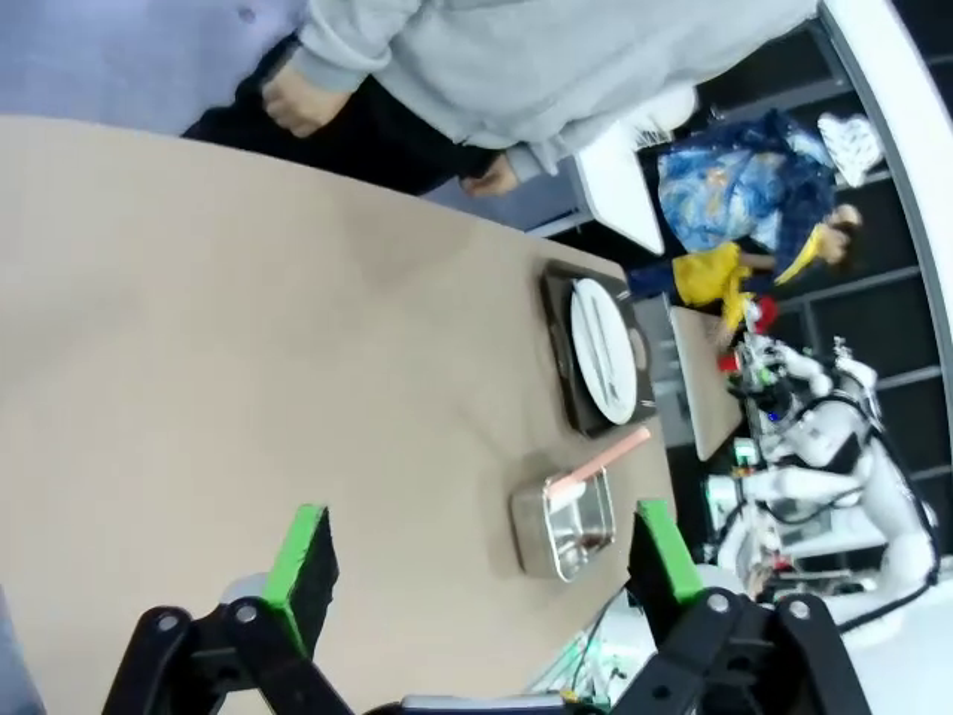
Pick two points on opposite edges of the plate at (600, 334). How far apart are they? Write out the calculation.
Real size ≈ 26.1 cm
Opposite edges: (585, 278), (621, 423)
Apparent size = √((621 - 585)² + (423 - 278)²) = 149 px
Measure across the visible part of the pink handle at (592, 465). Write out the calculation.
Real size ≈ 13.8 cm
Opposite edges: (547, 495), (648, 431)
Apparent size = √((648 - 547)² + (495 - 431)²) = 120 px
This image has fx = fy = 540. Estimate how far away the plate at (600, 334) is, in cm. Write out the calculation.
Depth = focal length · real size / apparent size = 540 · 26.1 / 149 = 94.6 cm
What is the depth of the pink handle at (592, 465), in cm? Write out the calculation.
Depth = focal length · real size / apparent size = 540 · 13.8 / 120 = 62.1 cm
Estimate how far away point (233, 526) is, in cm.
35.0
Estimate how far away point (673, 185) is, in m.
1.84
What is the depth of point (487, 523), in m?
0.59
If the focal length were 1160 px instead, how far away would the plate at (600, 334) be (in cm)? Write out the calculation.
Depth = focal length · real size / apparent size = 1160 · 26.1 / 149 = 203.2 cm
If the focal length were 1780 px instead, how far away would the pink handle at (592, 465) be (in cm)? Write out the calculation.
Depth = focal length · real size / apparent size = 1780 · 13.8 / 120 = 204.7 cm
